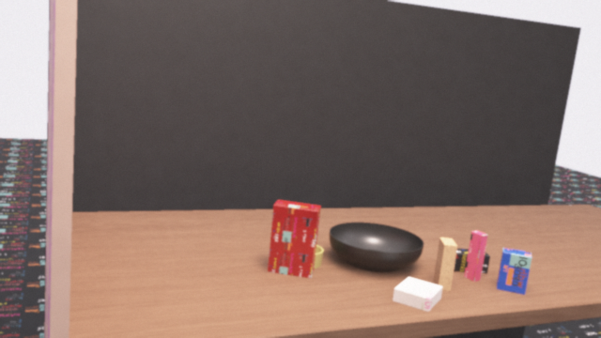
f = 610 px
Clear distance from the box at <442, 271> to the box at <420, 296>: 3.3 cm
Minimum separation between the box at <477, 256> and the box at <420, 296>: 12.2 cm
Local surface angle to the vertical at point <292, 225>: 0 degrees
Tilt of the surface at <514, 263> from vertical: 0 degrees
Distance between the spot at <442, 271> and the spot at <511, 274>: 12.5 cm
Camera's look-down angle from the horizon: 12 degrees
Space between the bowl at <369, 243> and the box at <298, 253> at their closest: 4.6 cm
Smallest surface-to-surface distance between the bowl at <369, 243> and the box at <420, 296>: 3.9 cm
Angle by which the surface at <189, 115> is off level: 90 degrees
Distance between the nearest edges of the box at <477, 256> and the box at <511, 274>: 2.8 cm
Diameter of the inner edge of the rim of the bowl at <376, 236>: 16.8 cm
